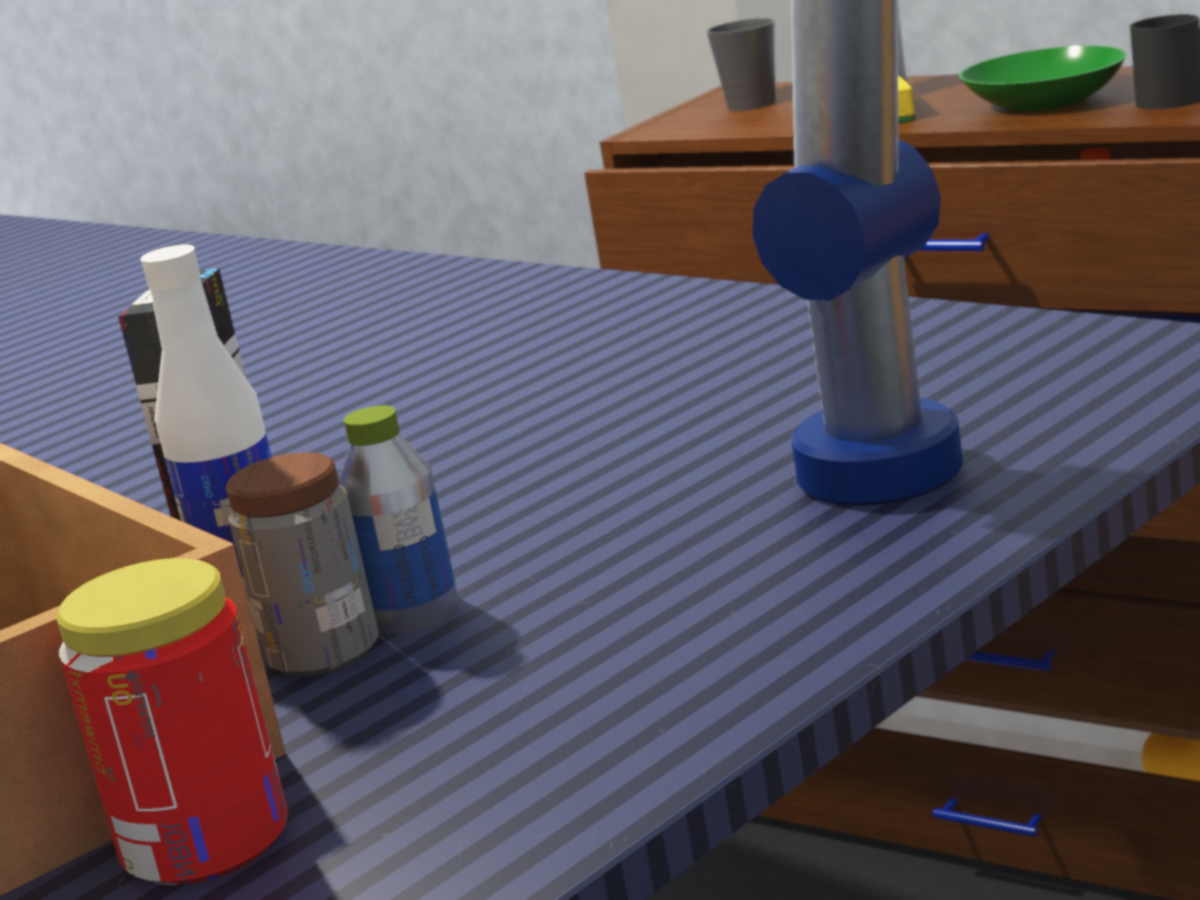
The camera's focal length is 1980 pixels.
distance camera the bottle at [397, 524]
(A) 91 inches
(B) 44 inches
(C) 381 inches
(D) 186 inches
(B) 44 inches
Is the camera closer to the jar at [171, 720] than to the point at [339, 604]?
(A) Yes
(B) No
(A) Yes
Looking at this photo, what's the depth of the point at [519, 21]?
(A) 404 inches
(B) 862 inches
(C) 189 inches
(D) 1841 inches
(C) 189 inches
Please report the distance between the lens and the point at [273, 676].
(A) 27 inches
(B) 44 inches
(B) 44 inches
Determine whether the point at [1129, 494] or the point at [324, 439] is closer to the camera.
(A) the point at [1129, 494]
(B) the point at [324, 439]
(A) the point at [1129, 494]
How far does the camera sit from the point at [8, 765]?
(A) 103 inches
(B) 52 inches
(C) 73 inches
(D) 37 inches
(D) 37 inches
